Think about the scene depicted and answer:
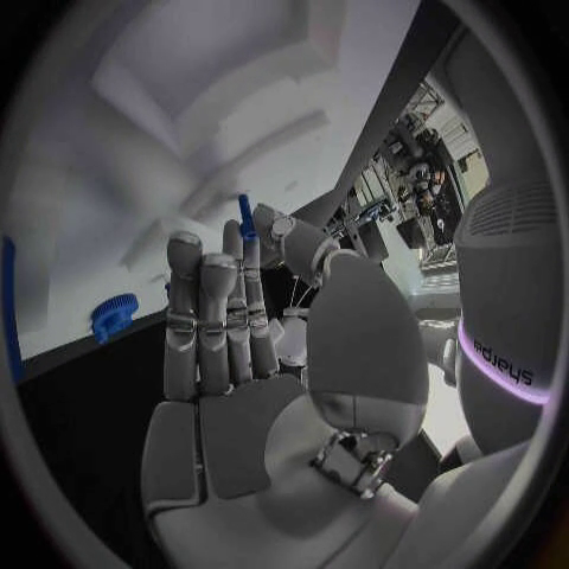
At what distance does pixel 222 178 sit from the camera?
0.092 metres

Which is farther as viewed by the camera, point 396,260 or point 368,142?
point 396,260

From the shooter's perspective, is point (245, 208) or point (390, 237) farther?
point (390, 237)

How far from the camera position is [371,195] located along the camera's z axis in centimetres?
234.9

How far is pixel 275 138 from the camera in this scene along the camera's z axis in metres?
0.085

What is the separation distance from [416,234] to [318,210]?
310.5 cm

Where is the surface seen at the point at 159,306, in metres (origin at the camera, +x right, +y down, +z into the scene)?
(-0.236, 0.035, 0.256)

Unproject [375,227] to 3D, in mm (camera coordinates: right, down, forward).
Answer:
(838, -403, 1229)

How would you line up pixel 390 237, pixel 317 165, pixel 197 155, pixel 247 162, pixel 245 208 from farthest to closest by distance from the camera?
1. pixel 390 237
2. pixel 317 165
3. pixel 245 208
4. pixel 247 162
5. pixel 197 155

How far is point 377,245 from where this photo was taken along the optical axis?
3.997 ft

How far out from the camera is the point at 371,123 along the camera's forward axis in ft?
0.377

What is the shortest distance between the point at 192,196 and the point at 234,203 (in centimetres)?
4.2

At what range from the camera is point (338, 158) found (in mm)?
152

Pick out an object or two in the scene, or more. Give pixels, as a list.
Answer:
- gear (115, 318)
- small blue peg (245, 217)

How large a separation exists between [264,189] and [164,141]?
95 mm

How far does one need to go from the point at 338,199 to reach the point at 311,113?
302 millimetres

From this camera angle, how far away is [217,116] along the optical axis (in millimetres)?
54

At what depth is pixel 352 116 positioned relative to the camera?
3.67 inches
